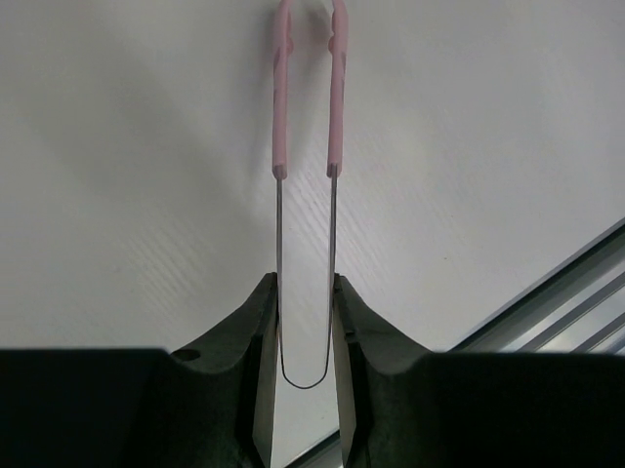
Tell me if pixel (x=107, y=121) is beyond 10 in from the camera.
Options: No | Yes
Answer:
No
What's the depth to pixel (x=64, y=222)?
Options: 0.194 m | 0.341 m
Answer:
0.194 m
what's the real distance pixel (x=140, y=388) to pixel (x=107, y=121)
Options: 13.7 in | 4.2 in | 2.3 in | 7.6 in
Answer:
7.6 in
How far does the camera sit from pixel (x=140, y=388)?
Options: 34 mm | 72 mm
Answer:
34 mm
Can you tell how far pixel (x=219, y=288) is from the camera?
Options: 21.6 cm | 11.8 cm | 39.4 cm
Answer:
21.6 cm
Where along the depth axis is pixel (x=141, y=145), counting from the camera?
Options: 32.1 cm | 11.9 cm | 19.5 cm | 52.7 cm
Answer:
19.5 cm
